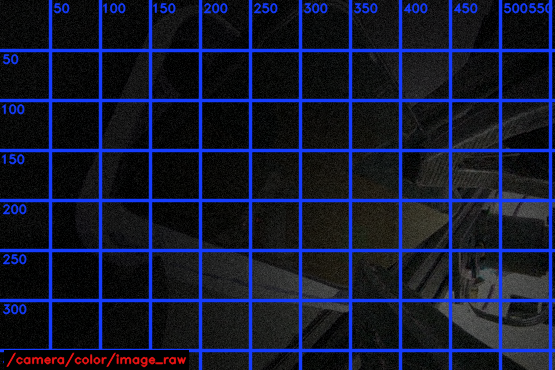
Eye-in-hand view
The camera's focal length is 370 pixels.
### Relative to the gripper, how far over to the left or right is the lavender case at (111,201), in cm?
3.7cm to the left

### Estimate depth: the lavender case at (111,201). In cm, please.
9.1cm

